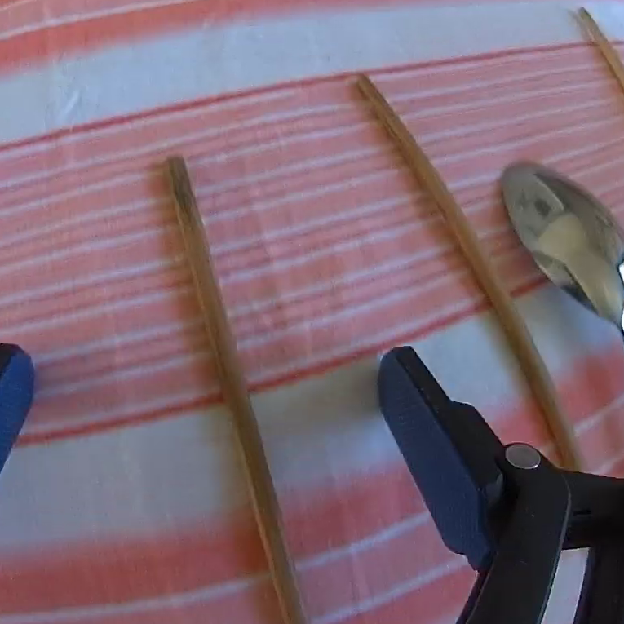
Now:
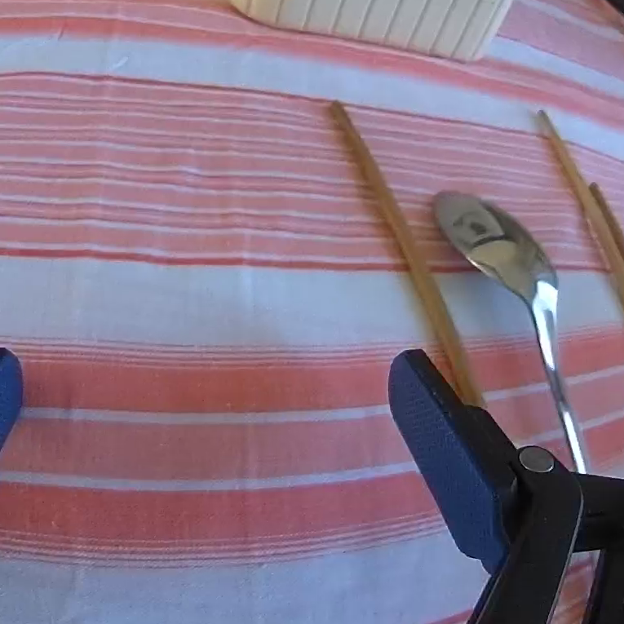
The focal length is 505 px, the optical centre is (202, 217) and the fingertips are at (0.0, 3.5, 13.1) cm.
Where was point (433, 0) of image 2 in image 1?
out of view
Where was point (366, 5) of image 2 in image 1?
out of view
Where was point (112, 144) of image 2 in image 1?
[99, 243]
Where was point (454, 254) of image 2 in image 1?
[530, 262]
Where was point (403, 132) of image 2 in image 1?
[448, 94]
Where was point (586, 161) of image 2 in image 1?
out of view
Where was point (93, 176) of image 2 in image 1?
[93, 304]
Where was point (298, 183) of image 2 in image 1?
[349, 224]
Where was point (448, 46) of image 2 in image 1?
out of view
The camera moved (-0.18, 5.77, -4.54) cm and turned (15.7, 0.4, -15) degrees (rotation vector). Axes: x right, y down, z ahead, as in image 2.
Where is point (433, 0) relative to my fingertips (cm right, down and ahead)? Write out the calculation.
Same point in image 1: out of view, so can't triangulate
Depth by eye ~ 21.7 cm
Right of the camera ~ 11.6 cm
Down from the camera ~ -10.9 cm
Offset = (right, down, depth) - fingertips = (11.6, -10.9, 21.7) - (0.0, 3.5, 13.1) = (11.6, -14.4, 8.6) cm
Between the fingers? no
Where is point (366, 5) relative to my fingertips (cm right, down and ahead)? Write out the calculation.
Same point in image 1: out of view, so can't triangulate
Depth by eye ~ 22.1 cm
Right of the camera ~ 8.0 cm
Down from the camera ~ -10.3 cm
Offset = (right, down, depth) - fingertips = (8.0, -10.3, 22.1) - (0.0, 3.5, 13.1) = (8.0, -13.8, 9.0) cm
Between the fingers? no
